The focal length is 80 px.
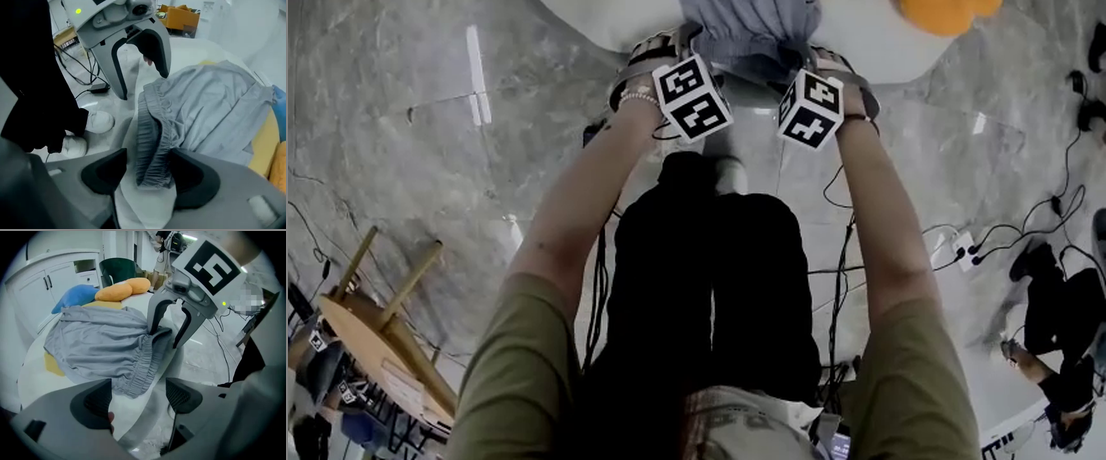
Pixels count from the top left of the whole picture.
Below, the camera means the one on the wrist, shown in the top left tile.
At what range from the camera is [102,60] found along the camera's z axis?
8.3 centimetres

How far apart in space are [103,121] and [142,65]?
26.6 centimetres

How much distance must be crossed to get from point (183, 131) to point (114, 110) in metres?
0.340

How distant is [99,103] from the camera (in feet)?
1.344

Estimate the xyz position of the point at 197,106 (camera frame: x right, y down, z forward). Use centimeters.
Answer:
(9.0, -1.3, 11.4)

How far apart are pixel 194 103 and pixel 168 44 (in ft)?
0.363

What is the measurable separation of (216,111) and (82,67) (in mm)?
1085

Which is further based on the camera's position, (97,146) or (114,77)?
(97,146)

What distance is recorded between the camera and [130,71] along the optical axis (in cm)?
26.1

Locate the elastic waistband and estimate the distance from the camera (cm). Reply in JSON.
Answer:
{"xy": [149, 134], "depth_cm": 10.7}

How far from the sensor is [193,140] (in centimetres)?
9.1

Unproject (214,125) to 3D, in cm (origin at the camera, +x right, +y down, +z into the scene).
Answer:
(10.2, 1.6, 9.0)

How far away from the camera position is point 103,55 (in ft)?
0.258

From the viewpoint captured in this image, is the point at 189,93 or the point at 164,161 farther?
the point at 189,93

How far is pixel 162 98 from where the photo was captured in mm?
126

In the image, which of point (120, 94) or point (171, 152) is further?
point (120, 94)

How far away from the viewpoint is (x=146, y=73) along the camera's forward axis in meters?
0.219

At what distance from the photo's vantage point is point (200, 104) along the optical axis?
113mm
